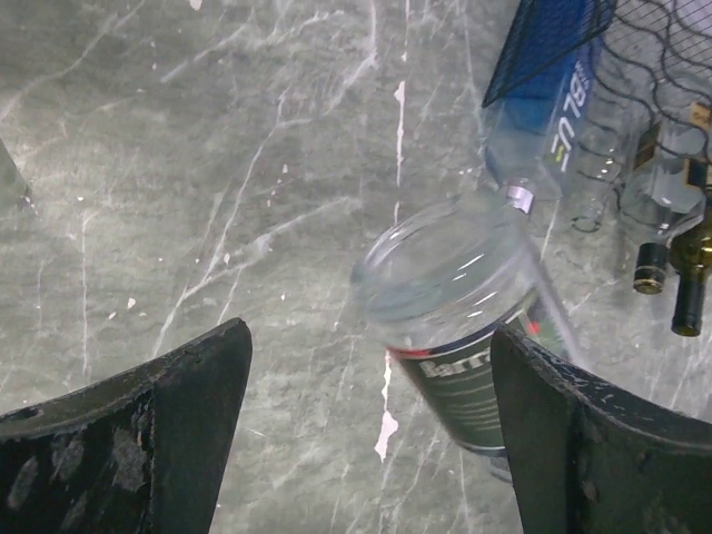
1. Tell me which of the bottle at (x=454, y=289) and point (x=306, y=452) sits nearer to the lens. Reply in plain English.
For the bottle at (x=454, y=289) versus point (x=306, y=452), closer to the camera is the bottle at (x=454, y=289).
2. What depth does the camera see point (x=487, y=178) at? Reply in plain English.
Measured from the camera, point (x=487, y=178) is 465 millimetres away.
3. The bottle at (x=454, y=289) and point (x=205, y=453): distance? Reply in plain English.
The bottle at (x=454, y=289) and point (x=205, y=453) are 131 millimetres apart.
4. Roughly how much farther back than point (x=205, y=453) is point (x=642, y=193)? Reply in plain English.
The distance from the camera to point (x=642, y=193) exceeds that to point (x=205, y=453) by 415 millimetres.
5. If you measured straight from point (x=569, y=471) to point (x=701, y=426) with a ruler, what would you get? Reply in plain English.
The estimated distance from point (x=701, y=426) to point (x=569, y=471) is 24 millimetres.
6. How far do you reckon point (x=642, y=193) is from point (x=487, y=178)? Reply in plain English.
From point (x=642, y=193) to point (x=487, y=178) it is 210 millimetres.
